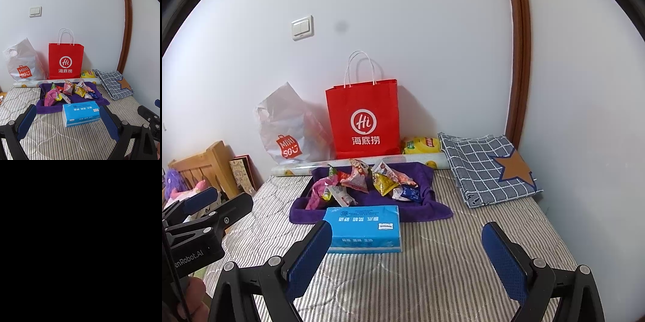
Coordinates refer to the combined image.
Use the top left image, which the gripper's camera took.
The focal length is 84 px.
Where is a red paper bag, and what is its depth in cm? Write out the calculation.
Location: (66, 61)
Edge pixels: (48, 54), (83, 54)
Apparent size = 83 − 48 = 35 px
Physical size ≈ 22.5 cm
Distance = focal length × physical size ÷ apparent size = 84 × 22.5 ÷ 35 = 54.0 cm
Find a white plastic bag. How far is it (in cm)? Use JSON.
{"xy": [21, 63], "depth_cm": 45.3}
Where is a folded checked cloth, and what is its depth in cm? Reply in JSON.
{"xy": [113, 82], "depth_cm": 59.1}
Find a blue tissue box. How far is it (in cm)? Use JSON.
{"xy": [81, 113], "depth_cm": 31.0}
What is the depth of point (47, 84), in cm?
52.4
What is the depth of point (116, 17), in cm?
48.6
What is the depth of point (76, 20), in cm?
49.3
